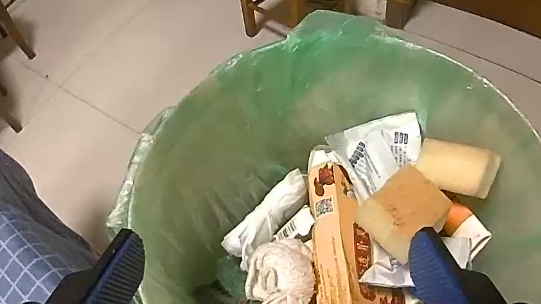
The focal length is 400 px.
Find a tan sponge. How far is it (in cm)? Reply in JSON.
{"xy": [402, 209], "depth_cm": 19.6}
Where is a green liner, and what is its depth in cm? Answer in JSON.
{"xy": [225, 138], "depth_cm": 26.7}
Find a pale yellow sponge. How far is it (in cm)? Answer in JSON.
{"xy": [461, 168], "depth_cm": 21.7}
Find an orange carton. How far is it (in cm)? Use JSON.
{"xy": [340, 266], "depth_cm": 22.7}
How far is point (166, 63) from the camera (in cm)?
131.8
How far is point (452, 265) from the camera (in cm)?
8.5
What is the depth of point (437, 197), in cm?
20.0
